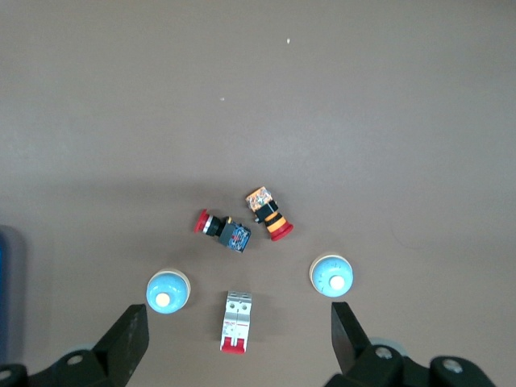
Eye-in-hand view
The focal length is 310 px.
Operator: Would a 0.051 metres slot accommodate the white breaker widthwise?
1: No 2: Yes
Robot: 2: Yes
Operator: I need the length of the white breaker.
1: 0.14 metres 2: 0.08 metres
Robot: 2: 0.08 metres
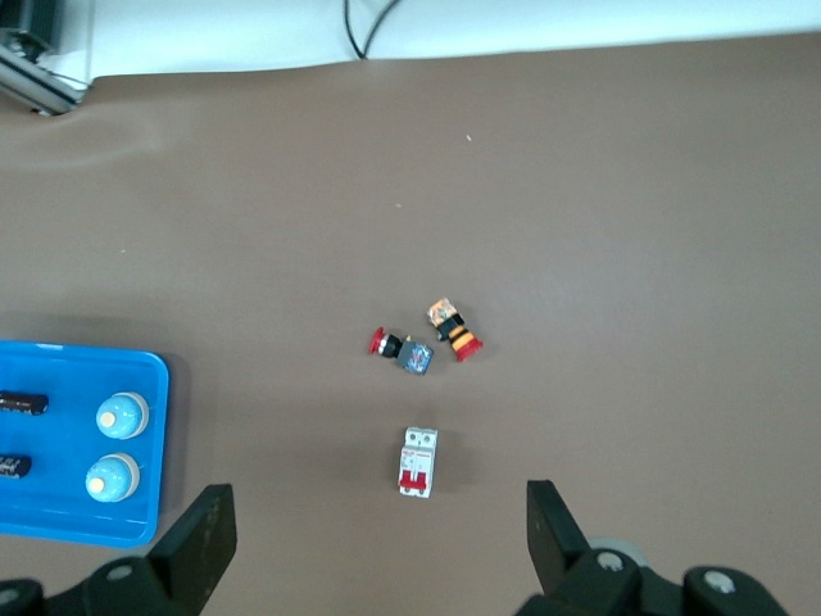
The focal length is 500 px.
Operator: Would a 0.02 metres slot accommodate the white circuit breaker widthwise?
1: Yes 2: No
Robot: 2: No
Operator: I need the length of the white circuit breaker.
1: 0.08 metres 2: 0.04 metres 3: 0.01 metres 4: 0.03 metres
Robot: 1: 0.08 metres
